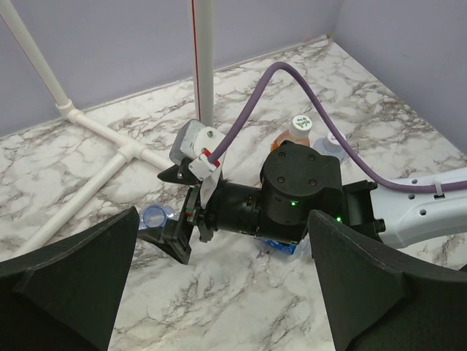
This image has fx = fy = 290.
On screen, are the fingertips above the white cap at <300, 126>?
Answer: No.
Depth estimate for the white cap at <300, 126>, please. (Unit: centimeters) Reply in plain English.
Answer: Somewhere near 40.8 centimetres.
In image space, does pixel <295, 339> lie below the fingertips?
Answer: Yes.
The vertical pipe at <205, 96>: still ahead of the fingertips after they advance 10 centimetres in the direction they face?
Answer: yes
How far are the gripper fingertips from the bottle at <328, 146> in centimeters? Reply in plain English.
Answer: Roughly 35.8 centimetres.
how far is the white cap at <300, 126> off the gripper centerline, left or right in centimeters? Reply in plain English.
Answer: Something like 10.0 centimetres to the right.
